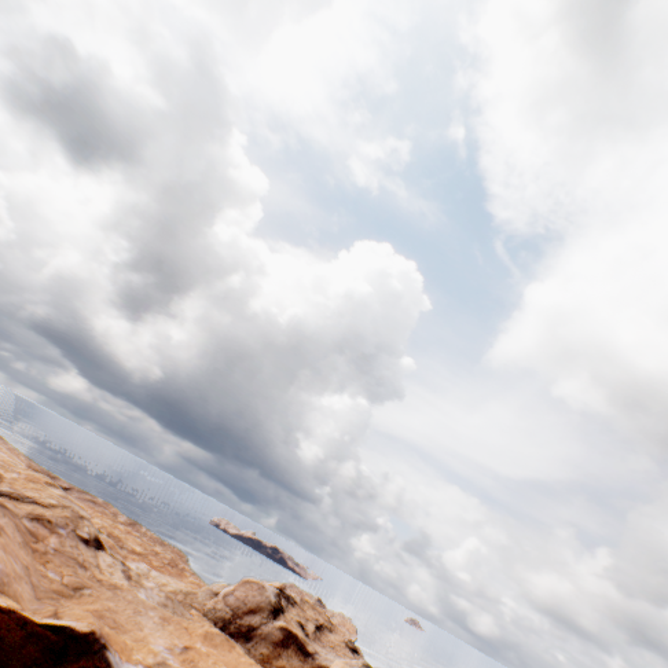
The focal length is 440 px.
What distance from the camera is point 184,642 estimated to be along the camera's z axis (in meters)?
26.3

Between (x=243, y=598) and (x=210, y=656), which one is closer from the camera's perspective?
(x=210, y=656)

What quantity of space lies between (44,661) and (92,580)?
10.3 m

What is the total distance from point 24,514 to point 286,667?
83.2 ft

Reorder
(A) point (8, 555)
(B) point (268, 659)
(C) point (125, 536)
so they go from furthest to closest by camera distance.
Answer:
(C) point (125, 536), (B) point (268, 659), (A) point (8, 555)

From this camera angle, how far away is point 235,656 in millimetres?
28250

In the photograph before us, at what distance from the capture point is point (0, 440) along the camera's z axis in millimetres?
50164

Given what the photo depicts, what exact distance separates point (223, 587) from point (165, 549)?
1276 centimetres

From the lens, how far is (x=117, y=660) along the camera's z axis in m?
20.2

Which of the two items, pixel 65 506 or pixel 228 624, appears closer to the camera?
pixel 65 506

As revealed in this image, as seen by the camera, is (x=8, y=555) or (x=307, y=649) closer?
(x=8, y=555)

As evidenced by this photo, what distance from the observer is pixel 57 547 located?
28693 mm

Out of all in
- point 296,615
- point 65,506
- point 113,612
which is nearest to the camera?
point 113,612

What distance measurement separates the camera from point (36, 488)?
1313 inches

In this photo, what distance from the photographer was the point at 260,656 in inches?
1531

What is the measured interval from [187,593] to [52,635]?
29.1 m

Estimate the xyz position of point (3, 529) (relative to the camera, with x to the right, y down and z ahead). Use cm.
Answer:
(-1721, 1034, 2393)

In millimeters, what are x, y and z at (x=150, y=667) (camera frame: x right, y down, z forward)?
(-9005, 16606, 22060)

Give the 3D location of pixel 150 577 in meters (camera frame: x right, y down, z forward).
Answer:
(-18.24, 24.66, 44.88)

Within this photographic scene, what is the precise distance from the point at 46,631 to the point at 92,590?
30.5ft

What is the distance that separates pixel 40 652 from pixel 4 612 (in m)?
2.57

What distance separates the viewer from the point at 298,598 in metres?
59.2

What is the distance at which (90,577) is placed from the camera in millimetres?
28925
